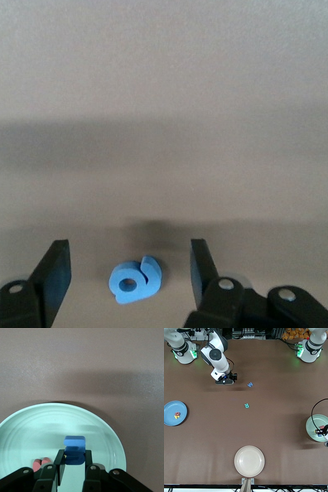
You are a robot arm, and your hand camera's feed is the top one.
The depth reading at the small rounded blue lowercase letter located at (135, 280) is 197 millimetres.
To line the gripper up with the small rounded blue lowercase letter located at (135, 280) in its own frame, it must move 33 millimetres down.
